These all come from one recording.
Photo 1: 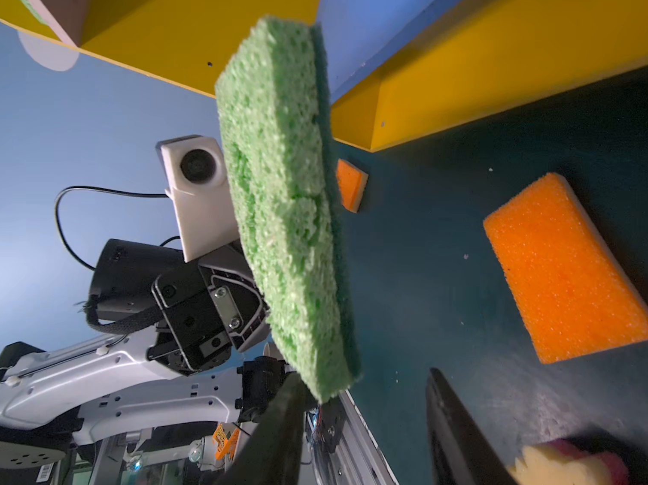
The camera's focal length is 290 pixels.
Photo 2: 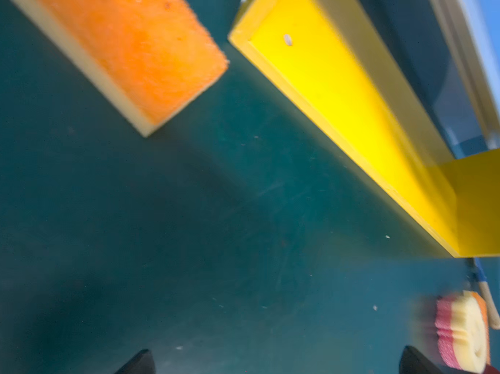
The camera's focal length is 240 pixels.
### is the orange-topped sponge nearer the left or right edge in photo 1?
right

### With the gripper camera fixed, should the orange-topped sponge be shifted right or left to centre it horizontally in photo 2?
right

